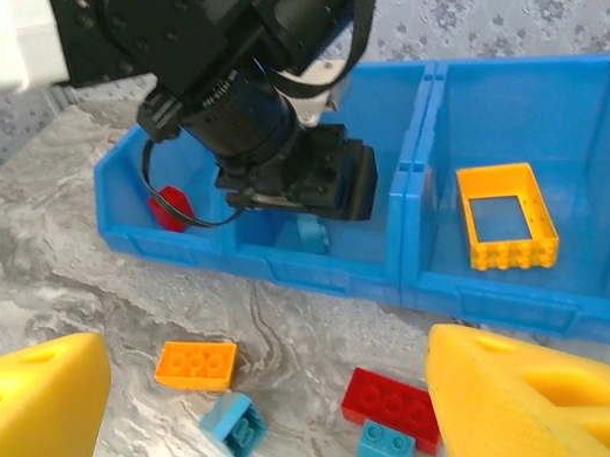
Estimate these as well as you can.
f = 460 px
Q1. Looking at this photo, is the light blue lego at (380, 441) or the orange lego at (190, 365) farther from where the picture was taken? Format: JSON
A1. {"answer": "orange lego"}

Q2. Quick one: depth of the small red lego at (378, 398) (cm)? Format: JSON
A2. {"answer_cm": 31.1}

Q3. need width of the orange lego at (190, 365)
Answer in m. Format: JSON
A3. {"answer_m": 0.036}

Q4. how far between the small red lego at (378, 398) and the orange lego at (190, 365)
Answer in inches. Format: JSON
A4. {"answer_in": 5.8}

